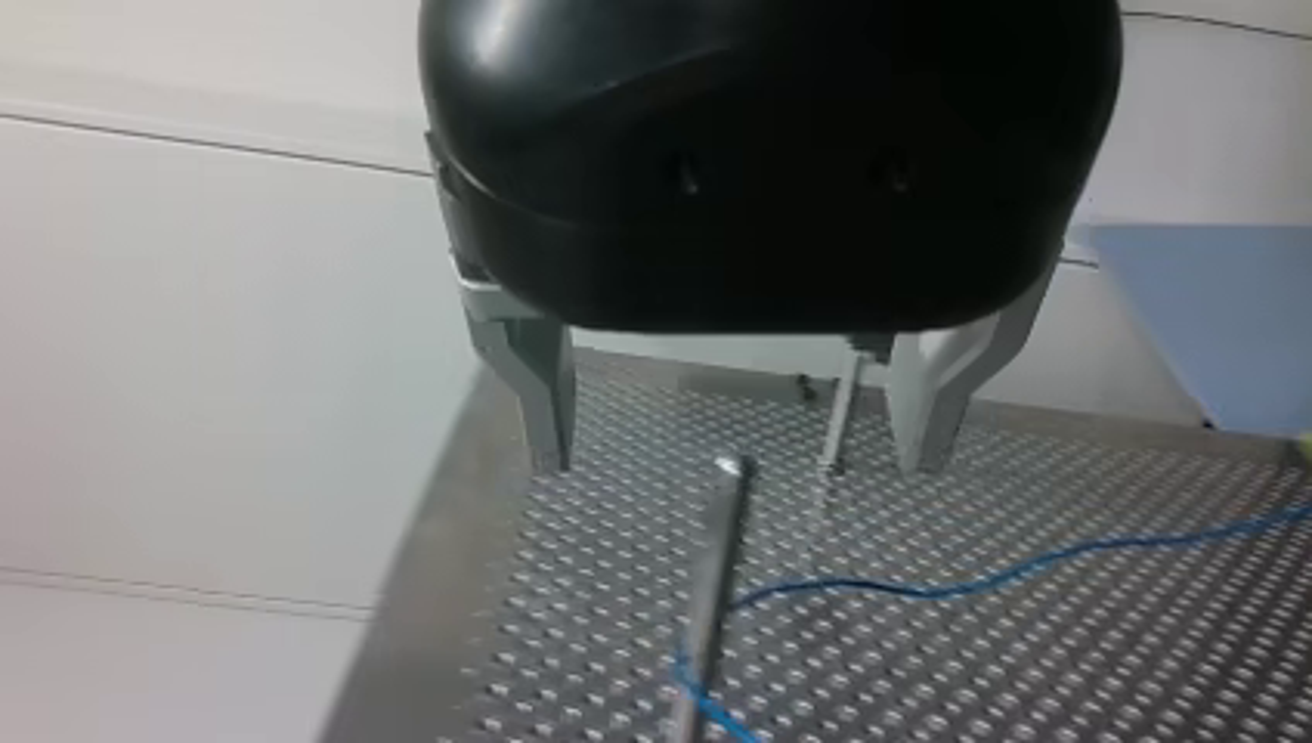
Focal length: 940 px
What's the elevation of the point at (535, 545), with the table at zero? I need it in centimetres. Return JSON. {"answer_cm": 0.0}
